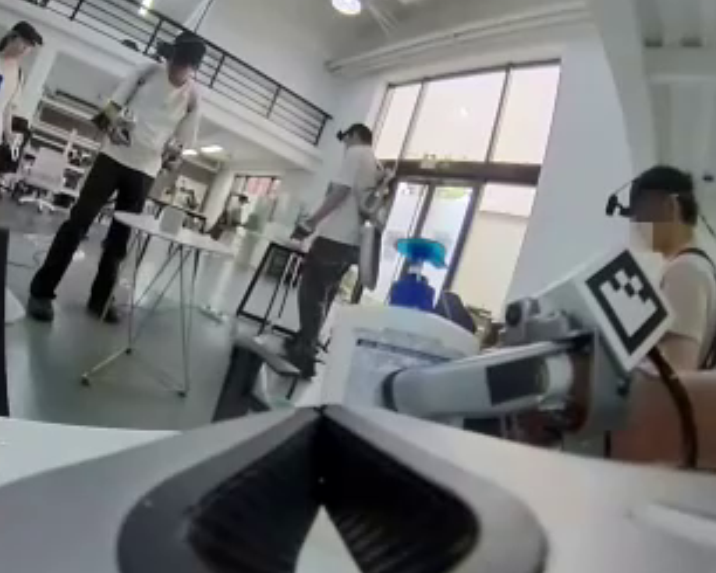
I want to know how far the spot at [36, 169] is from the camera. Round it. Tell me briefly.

That's 3.2 m.

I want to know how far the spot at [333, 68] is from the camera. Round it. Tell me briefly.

That's 5.8 m.

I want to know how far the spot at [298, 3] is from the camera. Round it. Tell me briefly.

That's 4.7 m.

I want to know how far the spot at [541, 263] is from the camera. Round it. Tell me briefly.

That's 3.6 m.

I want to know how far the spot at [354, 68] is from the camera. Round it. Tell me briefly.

That's 5.6 m.

